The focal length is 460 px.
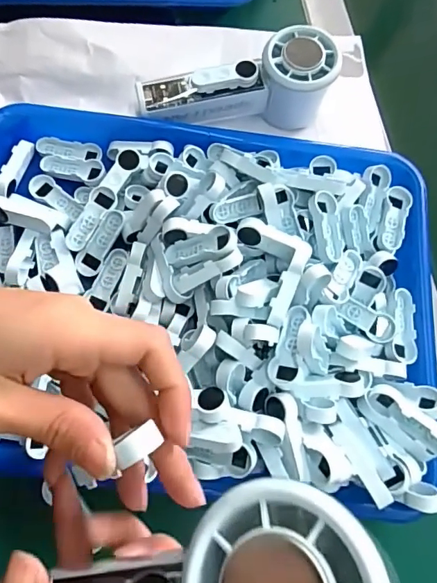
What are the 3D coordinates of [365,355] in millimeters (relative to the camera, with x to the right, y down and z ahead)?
(94, 39, 310)

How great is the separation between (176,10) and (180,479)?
1.199 feet

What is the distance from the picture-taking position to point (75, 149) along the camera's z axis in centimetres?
34.2

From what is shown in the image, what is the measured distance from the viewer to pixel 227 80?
33.3 cm

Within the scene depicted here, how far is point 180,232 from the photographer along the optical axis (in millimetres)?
301

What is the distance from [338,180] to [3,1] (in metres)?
0.31

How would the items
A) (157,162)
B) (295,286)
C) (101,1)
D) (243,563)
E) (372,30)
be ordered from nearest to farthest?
1. (243,563)
2. (295,286)
3. (157,162)
4. (101,1)
5. (372,30)

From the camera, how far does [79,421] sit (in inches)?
6.65

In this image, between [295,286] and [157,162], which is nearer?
[295,286]

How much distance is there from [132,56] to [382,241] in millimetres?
245

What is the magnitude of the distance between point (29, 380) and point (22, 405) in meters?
0.01

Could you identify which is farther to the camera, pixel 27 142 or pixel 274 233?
pixel 27 142

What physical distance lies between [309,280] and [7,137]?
0.794ft

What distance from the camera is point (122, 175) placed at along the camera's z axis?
0.33 metres

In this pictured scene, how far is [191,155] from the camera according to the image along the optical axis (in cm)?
33.9

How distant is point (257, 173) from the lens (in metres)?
0.32

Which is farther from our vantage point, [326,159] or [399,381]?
[326,159]

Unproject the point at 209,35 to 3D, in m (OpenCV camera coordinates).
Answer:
(-0.008, -0.220, 0.376)

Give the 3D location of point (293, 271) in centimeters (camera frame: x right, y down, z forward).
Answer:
(4.5, -1.4, 28.7)

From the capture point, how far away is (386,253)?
0.33 meters

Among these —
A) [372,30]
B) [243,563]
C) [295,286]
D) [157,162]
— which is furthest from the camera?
[372,30]

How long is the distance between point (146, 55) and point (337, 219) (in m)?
0.21

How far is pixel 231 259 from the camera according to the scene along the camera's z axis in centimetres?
29.1
